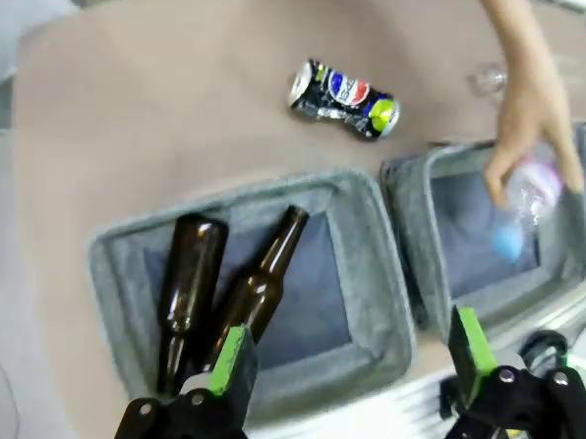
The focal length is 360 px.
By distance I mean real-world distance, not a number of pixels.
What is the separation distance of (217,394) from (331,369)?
1.035 feet

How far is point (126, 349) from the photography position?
31.0 centimetres

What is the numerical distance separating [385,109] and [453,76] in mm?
192

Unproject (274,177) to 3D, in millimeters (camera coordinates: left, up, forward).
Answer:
(21, 49, 411)

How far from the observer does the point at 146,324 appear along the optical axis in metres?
0.348

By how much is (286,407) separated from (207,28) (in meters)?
0.466

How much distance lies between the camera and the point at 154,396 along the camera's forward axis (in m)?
0.319

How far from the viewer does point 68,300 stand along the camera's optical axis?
352 mm

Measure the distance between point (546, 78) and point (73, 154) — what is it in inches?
20.01

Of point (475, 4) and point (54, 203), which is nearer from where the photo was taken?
point (54, 203)

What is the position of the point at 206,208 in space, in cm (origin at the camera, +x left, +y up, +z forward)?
(8.2, 1.1, 33.2)

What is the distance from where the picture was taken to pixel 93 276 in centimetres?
28.6

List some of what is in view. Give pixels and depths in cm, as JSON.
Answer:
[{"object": "brown bottles", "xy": [251, 296], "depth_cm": 34.0}]

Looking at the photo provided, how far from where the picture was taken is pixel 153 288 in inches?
14.21

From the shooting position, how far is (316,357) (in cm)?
38.7

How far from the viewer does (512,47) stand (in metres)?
0.253

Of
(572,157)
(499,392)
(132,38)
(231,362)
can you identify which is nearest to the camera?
(499,392)

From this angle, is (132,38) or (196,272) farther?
(132,38)
